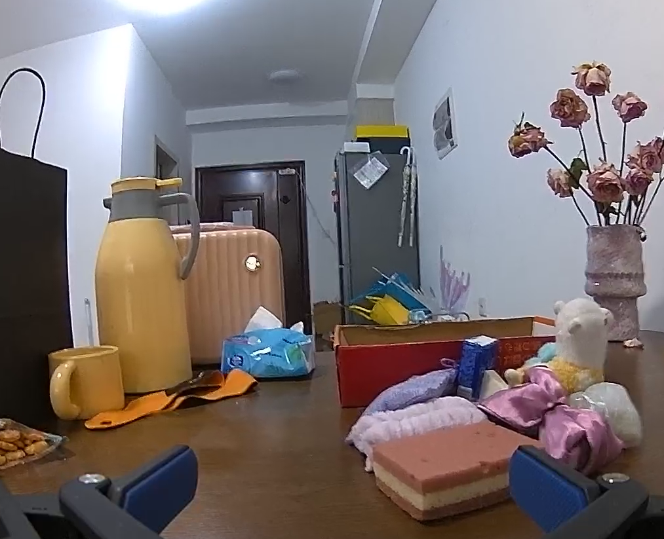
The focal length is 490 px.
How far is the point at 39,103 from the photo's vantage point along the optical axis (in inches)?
112.48

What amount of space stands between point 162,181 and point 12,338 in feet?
1.08

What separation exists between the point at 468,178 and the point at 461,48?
71.1 cm

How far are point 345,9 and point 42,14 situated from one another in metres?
2.07

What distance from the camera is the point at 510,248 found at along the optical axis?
194.5 cm

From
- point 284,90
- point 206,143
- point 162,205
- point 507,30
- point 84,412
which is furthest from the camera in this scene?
point 206,143

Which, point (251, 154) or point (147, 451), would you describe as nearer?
point (147, 451)

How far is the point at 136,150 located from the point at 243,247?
9.339ft

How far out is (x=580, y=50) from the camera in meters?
1.27

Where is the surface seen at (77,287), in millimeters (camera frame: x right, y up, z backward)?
(-1627, -77, -2841)

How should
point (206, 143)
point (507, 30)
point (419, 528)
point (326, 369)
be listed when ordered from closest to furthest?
point (419, 528)
point (326, 369)
point (507, 30)
point (206, 143)

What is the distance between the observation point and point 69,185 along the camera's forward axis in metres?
2.86

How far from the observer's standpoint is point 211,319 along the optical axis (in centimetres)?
82.0

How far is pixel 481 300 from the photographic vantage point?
230.0 centimetres

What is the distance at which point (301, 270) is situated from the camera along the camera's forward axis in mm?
5178

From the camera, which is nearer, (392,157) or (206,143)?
(392,157)

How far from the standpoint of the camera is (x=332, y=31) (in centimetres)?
342.6

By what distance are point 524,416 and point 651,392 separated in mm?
288

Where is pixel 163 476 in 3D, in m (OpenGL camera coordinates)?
(-0.043, -0.051, -0.111)

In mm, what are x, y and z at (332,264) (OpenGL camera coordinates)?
(-1, 56, -5111)

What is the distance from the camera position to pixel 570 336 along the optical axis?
426 mm

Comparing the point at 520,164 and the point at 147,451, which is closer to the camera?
the point at 147,451

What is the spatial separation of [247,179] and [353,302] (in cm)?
236.7
